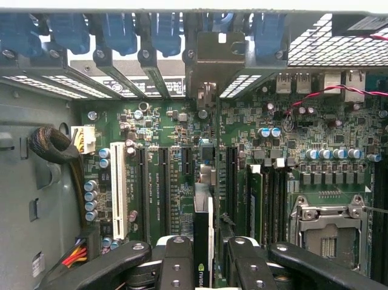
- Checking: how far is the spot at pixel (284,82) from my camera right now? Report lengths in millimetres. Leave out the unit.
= 204
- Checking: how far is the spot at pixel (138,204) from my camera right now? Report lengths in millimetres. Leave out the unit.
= 221
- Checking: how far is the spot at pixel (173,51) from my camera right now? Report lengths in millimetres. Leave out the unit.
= 102
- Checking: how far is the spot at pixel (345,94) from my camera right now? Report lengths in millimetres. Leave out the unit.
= 192
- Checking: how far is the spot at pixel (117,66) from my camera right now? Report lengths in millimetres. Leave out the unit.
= 116
